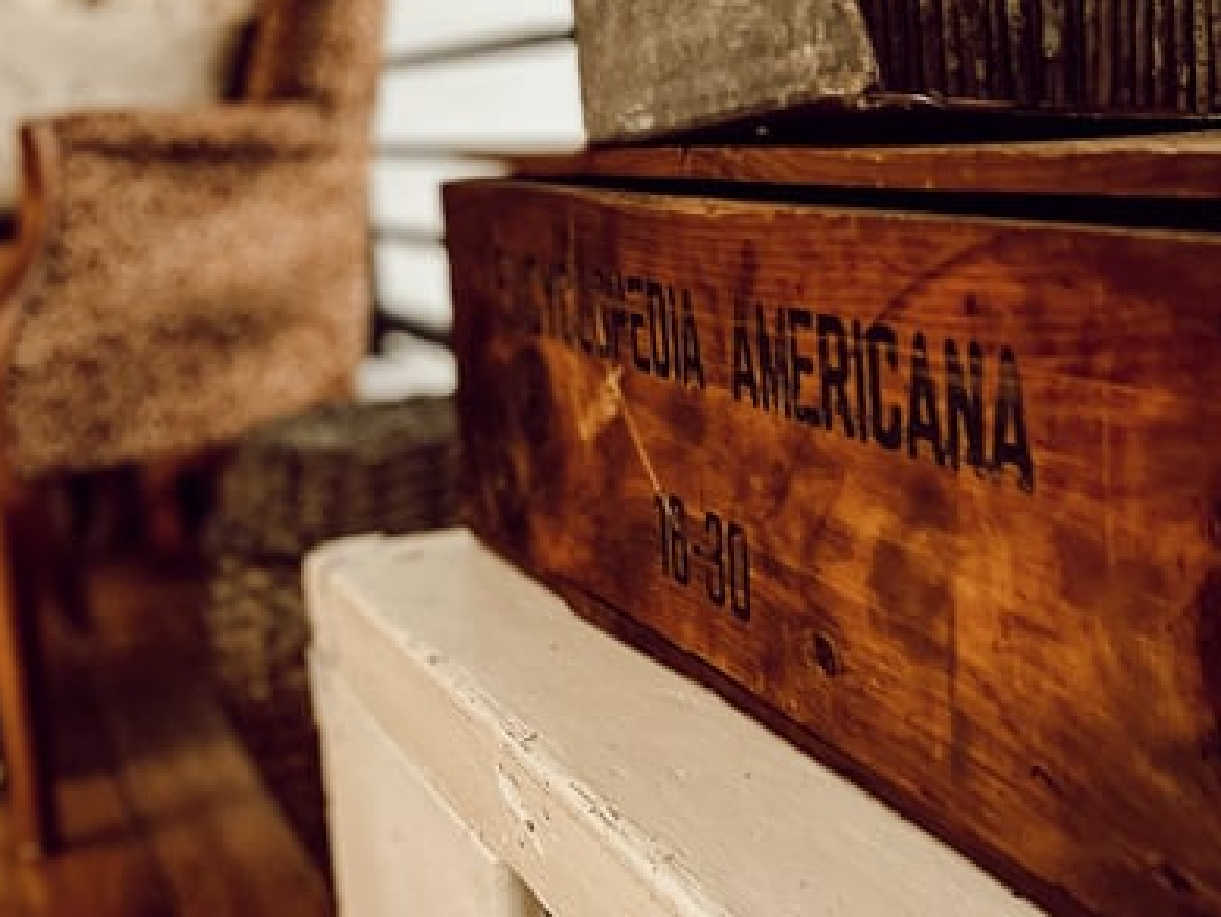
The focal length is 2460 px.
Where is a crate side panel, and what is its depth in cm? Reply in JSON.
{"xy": [921, 516], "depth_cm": 88.0}
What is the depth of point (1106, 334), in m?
0.794
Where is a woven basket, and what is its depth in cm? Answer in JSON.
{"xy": [277, 544], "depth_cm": 166.4}
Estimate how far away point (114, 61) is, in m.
2.099
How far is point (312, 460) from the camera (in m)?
1.650
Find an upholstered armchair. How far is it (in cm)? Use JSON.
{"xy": [158, 246], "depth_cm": 182.6}
